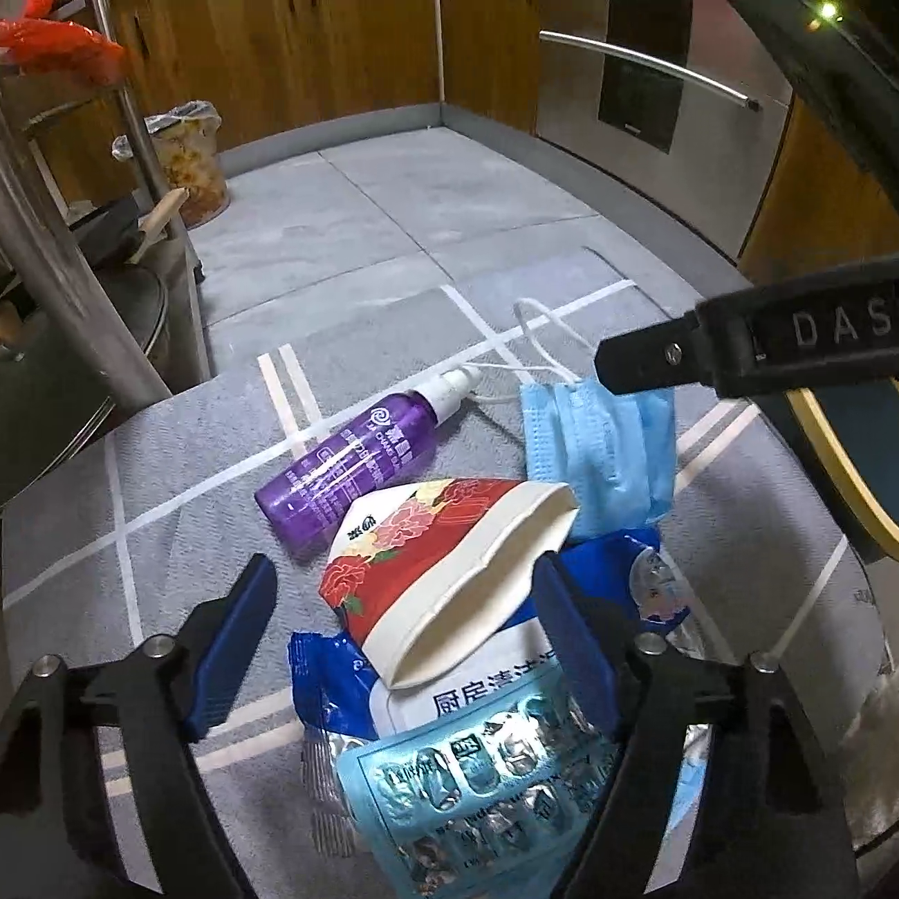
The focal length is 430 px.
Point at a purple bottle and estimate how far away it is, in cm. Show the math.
Pixel: (308, 501)
Edge pixels: (354, 420), (396, 476)
Apparent size = sqrt((396 - 354)^2 + (476 - 420)^2) = 70 px
Real size: about 3.1 cm
Depth = focal length * real size / apparent size = 430 * 3.1 / 70 = 19.0 cm
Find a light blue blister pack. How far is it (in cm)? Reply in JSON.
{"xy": [473, 797], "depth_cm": 9.9}
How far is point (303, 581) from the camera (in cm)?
18.5
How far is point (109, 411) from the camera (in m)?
0.26
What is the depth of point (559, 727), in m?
0.11
